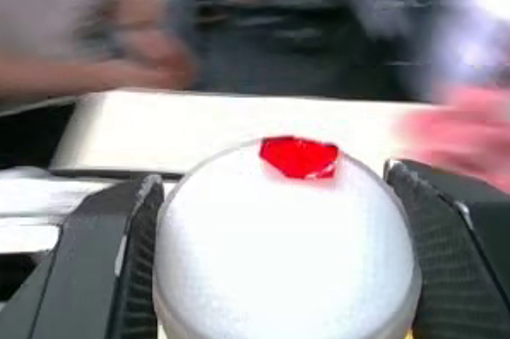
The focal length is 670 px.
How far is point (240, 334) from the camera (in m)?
0.078
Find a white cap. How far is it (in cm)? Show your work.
Location: (286, 267)
Edge pixels: (156, 286), (420, 286)
Size in the image = 420 − 156 = 264 px
Real size ≈ 3.3 cm
Distance from the camera = focal length × real size ÷ size in the image = 670 × 3.3 ÷ 264 = 8.4 cm
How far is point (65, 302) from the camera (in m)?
0.065
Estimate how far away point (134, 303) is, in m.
0.072
